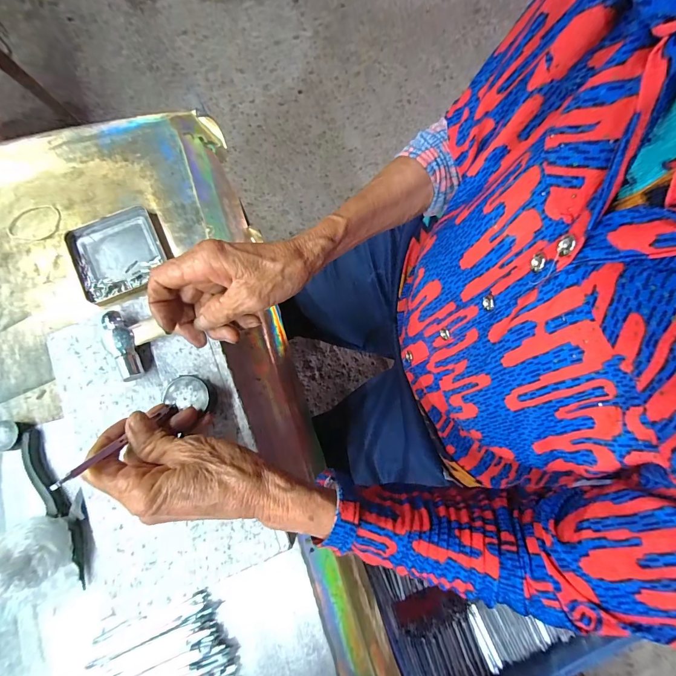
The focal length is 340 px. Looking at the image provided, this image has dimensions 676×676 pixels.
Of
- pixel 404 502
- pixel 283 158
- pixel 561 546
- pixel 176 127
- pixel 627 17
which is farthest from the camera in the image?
pixel 283 158

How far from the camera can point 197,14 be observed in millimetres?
1256

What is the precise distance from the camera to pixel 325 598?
33.9cm

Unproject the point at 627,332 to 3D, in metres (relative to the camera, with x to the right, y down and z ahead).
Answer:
(0.134, -0.002, 0.159)

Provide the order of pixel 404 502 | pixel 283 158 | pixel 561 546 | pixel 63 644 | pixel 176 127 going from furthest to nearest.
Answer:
pixel 283 158 > pixel 176 127 > pixel 63 644 > pixel 404 502 > pixel 561 546

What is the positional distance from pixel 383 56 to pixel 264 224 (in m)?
0.712

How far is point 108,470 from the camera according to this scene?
0.203 metres

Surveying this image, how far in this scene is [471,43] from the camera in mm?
1153

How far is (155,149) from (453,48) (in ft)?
3.918

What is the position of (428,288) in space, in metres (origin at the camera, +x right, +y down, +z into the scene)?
(0.083, -0.045, 0.317)

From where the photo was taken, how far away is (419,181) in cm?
30.9

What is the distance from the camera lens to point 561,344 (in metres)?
0.197

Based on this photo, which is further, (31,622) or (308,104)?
(308,104)

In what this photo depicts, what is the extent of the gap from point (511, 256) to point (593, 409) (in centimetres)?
10.4

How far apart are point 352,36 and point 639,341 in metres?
1.450

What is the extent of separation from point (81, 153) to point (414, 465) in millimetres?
566

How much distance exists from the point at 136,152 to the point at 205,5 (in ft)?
4.260

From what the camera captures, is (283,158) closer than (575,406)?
No

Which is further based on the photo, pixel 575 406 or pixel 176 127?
pixel 176 127

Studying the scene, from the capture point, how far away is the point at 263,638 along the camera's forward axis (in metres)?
0.323

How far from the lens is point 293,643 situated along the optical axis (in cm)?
32.2

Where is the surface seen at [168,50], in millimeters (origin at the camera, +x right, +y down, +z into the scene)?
(-609, -1032, 1234)

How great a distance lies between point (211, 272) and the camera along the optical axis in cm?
23.5
